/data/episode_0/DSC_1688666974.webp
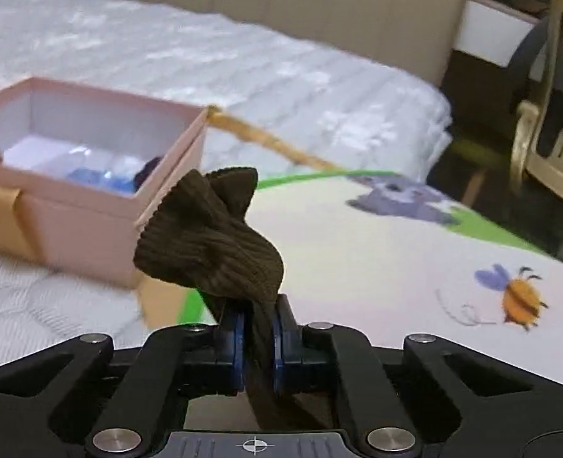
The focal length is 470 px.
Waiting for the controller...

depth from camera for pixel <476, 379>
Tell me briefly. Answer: The depth of pixel <476, 379> is 85 mm.
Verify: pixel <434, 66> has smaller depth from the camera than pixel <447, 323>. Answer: no
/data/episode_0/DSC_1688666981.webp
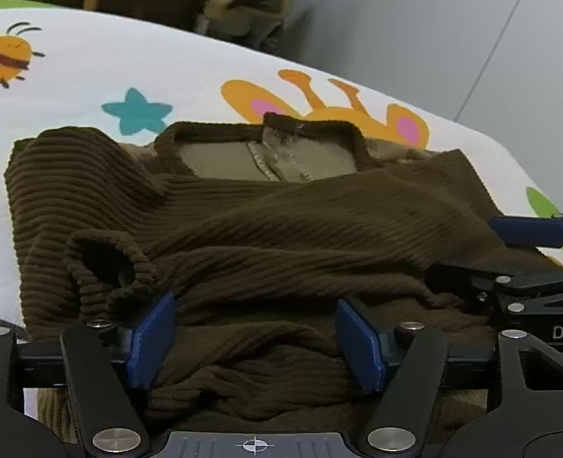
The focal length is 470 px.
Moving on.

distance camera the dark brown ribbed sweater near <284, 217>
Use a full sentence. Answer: The distance between the camera and the dark brown ribbed sweater near <284, 217> comes out to 194 mm.
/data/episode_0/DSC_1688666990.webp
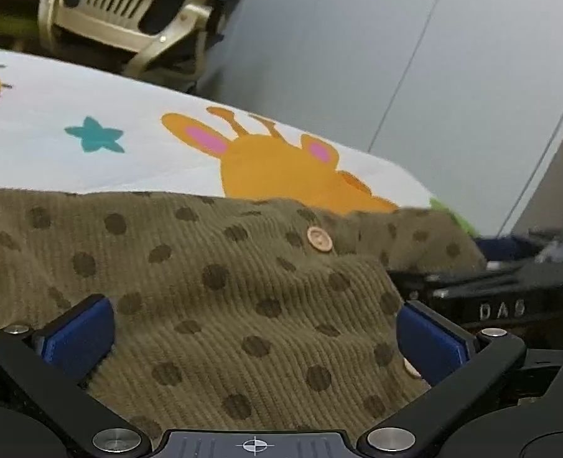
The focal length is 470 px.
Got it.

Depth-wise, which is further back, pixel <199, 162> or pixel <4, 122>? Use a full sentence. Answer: Of pixel <199, 162> and pixel <4, 122>, the more remote from the camera is pixel <199, 162>.
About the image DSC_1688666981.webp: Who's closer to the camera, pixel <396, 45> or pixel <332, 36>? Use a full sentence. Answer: Looking at pixel <396, 45> and pixel <332, 36>, the camera sits closer to pixel <396, 45>.
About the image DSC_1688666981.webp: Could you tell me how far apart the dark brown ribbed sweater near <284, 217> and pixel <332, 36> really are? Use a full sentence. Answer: Pixel <332, 36> lies at a distance from the dark brown ribbed sweater near <284, 217> of about 1283 mm.
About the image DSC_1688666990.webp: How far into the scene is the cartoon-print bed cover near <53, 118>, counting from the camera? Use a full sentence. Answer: The cartoon-print bed cover near <53, 118> lies at roughly 304 mm from the camera.
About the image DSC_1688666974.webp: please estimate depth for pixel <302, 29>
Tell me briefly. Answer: Pixel <302, 29> has a depth from the camera of 1253 mm.
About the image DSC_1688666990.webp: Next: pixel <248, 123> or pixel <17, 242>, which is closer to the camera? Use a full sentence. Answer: When pixel <248, 123> and pixel <17, 242> are compared by distance to the camera, the closer is pixel <17, 242>.
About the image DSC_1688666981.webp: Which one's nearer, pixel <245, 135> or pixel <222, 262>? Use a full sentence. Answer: When pixel <245, 135> and pixel <222, 262> are compared by distance to the camera, the closer is pixel <222, 262>.
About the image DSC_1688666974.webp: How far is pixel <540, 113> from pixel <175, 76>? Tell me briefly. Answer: Straight-line distance, pixel <540, 113> to pixel <175, 76>: 956 mm.
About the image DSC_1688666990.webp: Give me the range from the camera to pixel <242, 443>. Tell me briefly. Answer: Pixel <242, 443> has a depth from the camera of 65 mm.
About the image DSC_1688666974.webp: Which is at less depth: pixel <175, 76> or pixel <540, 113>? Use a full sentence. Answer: Of pixel <540, 113> and pixel <175, 76>, the one nearer the lens is pixel <175, 76>.
